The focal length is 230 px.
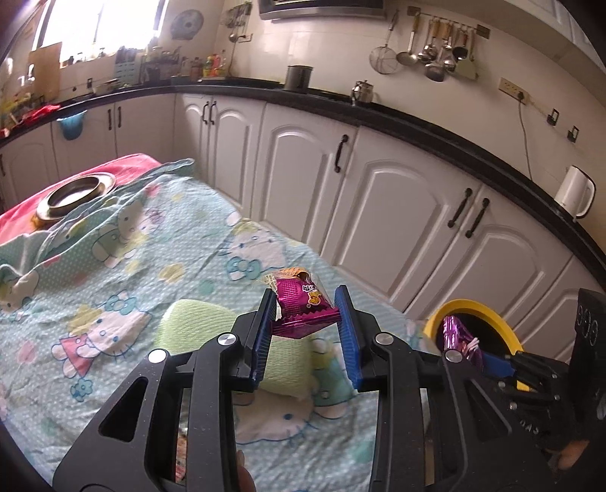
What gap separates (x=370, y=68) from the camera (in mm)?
952

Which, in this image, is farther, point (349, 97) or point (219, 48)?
point (219, 48)

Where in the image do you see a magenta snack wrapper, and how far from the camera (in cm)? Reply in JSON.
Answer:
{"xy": [300, 307], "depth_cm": 10.8}

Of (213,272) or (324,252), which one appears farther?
(324,252)

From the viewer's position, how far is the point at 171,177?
0.40 meters

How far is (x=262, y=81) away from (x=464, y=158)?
3.551 feet

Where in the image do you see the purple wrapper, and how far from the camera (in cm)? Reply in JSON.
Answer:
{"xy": [456, 336], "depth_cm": 15.8}

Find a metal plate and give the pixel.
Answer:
(76,193)

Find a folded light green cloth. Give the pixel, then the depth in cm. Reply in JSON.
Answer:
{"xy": [204, 333], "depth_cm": 16.0}

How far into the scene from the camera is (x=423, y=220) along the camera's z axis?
2.045ft

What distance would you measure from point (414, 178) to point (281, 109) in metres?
0.52

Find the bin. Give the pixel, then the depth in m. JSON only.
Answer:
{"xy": [492, 314], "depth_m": 0.346}

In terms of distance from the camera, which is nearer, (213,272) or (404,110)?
(213,272)

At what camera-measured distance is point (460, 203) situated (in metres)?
0.52

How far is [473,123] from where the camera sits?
2.547ft

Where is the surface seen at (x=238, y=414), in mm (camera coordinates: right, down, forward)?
(-50, 136, 141)

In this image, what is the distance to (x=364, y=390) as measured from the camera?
2.63 inches

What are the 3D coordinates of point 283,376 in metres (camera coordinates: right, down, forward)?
(-0.014, 0.101, 0.153)

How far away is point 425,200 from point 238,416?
2.166ft

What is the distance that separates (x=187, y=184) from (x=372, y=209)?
544 mm

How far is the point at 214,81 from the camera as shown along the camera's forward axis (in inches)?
36.92

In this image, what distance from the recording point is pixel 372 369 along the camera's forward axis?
6.8 centimetres
